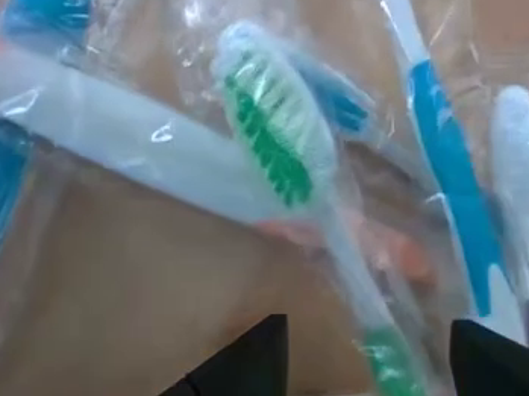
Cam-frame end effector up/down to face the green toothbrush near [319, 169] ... up
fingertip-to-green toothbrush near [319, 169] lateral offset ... 1.1 cm to the left
